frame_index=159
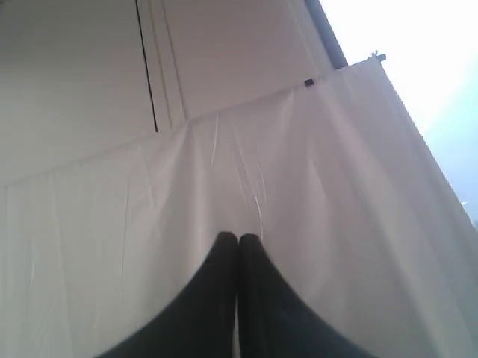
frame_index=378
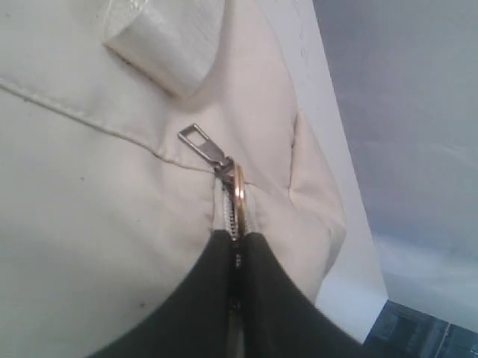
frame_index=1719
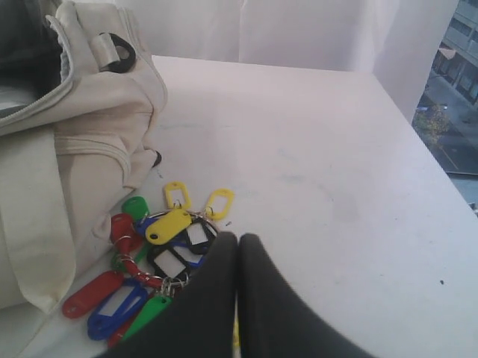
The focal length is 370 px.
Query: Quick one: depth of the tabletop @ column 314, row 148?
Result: 467 mm
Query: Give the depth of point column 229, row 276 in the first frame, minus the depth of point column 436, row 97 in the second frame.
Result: -298 mm
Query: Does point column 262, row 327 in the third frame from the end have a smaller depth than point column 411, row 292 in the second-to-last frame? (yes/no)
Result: yes
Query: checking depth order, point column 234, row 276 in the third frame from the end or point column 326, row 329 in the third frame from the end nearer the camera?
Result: point column 326, row 329 in the third frame from the end
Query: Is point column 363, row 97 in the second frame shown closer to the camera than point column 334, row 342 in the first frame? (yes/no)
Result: no
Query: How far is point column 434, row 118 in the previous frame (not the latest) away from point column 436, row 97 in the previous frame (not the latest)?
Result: 27 mm
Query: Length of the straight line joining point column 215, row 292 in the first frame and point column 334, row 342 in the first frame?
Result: 28 mm
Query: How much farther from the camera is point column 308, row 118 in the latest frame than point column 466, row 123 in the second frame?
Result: 150 mm
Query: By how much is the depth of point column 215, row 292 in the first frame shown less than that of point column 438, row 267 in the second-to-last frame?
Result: 455 mm
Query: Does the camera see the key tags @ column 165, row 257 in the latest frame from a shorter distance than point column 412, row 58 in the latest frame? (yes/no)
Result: yes
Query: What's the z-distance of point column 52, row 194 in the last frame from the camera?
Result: 243 mm
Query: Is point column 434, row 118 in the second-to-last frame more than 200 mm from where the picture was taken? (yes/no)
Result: yes
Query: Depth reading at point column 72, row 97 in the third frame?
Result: 265 mm
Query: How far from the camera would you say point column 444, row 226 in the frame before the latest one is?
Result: 482 mm
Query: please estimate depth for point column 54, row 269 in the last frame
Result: 243 mm
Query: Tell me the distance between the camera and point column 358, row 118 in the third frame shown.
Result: 540 mm
